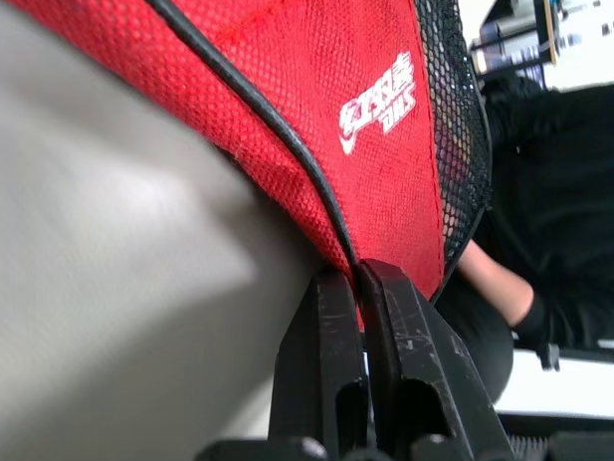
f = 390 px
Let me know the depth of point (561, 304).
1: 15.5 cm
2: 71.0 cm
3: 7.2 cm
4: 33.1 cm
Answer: 2
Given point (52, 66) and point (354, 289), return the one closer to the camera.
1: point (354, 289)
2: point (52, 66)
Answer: 2
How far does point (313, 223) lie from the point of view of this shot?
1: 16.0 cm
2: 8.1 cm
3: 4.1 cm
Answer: 2
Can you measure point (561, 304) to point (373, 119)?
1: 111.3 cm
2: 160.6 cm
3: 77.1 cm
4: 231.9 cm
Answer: 3
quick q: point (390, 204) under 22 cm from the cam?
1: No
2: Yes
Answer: 2
